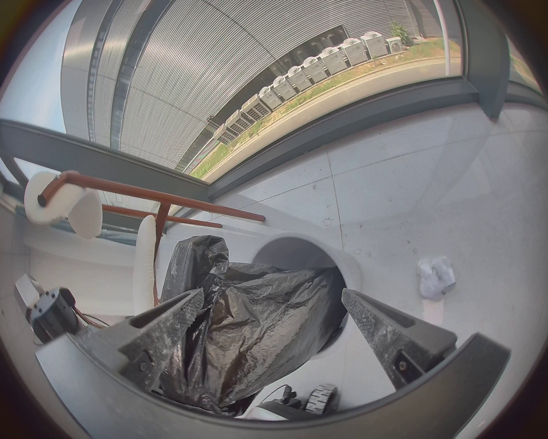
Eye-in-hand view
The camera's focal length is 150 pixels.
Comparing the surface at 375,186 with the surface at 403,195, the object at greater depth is the surface at 375,186.
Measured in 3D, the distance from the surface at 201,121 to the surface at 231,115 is 122 millimeters.
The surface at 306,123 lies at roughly 507 millimeters from the camera.
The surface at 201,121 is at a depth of 491 millimeters.
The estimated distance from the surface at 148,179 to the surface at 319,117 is 887 millimeters.
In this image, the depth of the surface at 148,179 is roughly 644 millimeters.
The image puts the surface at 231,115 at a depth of 511 millimeters.
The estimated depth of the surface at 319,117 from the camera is 473 millimeters.
